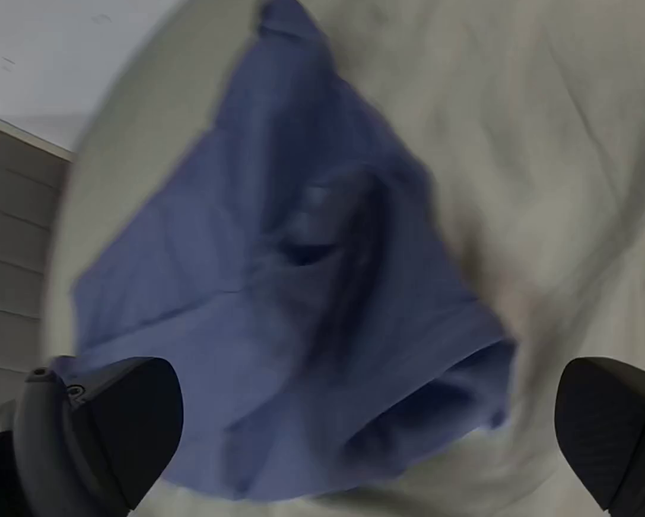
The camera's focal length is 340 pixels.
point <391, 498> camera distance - 15.8 cm
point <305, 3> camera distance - 29.5 cm
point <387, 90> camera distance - 20.9 cm
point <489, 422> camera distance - 13.9 cm
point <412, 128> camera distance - 19.2 cm
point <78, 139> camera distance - 92.6 cm
